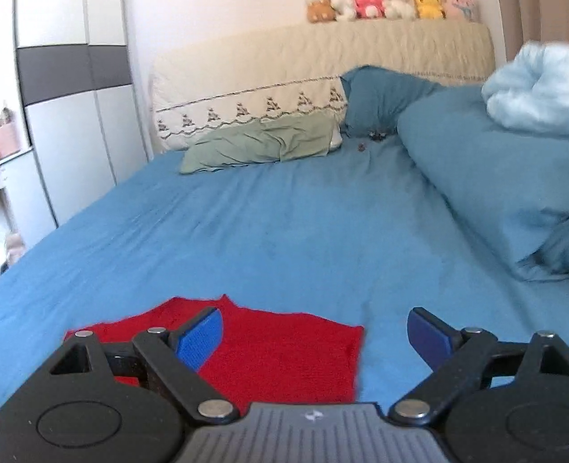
The estimated depth of pixel <435, 41> from the camera is 1298mm.
The estimated depth of pixel <286, 392> from the camera is 350mm.
The estimated depth of pixel <233, 83> from the camera is 1530mm.
The estimated depth of pixel <73, 213> from the camera is 1204mm.
The estimated depth of pixel <207, 292> from the camera is 568mm.
The estimated depth of pixel <153, 302> from the camera is 561mm.
